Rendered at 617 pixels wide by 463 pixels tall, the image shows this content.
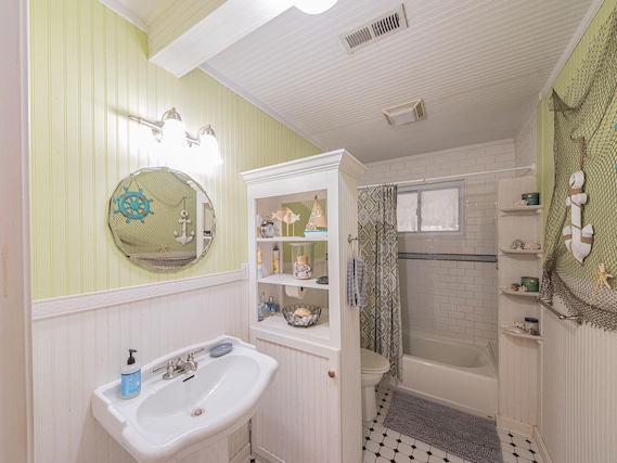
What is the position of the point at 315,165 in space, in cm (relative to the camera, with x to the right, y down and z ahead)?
(3, -38, 137)

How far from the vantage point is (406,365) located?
2292 millimetres

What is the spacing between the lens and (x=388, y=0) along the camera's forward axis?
108 cm

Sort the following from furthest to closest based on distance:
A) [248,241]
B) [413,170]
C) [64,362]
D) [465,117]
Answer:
[413,170], [465,117], [248,241], [64,362]

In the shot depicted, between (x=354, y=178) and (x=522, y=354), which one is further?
(x=522, y=354)

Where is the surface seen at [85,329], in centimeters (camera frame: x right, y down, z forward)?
(-91, 39, 95)

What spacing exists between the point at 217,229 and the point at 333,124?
1.42m

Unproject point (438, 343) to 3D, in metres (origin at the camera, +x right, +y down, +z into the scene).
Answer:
(1.44, 1.24, 2.71)

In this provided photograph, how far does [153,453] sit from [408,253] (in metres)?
2.86

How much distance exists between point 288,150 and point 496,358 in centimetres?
270

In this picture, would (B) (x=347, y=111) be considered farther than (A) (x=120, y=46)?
Yes

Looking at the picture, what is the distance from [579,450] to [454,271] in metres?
1.72

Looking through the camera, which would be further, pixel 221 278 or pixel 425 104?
pixel 425 104

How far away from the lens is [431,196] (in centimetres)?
289

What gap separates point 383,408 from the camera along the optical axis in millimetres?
2117

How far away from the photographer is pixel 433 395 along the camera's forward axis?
2185 millimetres

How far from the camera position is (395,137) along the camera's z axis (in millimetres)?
2428

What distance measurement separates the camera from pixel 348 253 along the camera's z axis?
145cm

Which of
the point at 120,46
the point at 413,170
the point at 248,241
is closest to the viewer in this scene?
the point at 120,46

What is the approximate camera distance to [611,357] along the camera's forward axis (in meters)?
0.98

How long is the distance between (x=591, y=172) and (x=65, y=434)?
247 cm

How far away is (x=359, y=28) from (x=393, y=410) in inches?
107

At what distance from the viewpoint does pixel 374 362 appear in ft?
6.62
